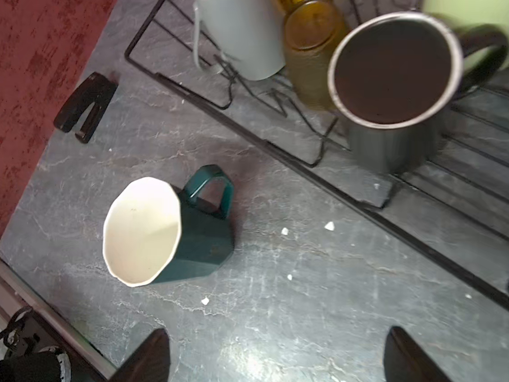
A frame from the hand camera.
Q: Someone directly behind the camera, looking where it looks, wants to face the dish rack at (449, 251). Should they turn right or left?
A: right
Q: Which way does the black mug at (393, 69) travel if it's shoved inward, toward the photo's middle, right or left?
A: left
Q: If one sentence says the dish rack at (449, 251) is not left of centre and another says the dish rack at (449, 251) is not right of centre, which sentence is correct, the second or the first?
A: the first
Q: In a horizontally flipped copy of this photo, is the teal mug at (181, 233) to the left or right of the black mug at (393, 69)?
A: right
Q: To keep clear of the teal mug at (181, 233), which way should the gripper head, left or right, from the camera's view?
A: right
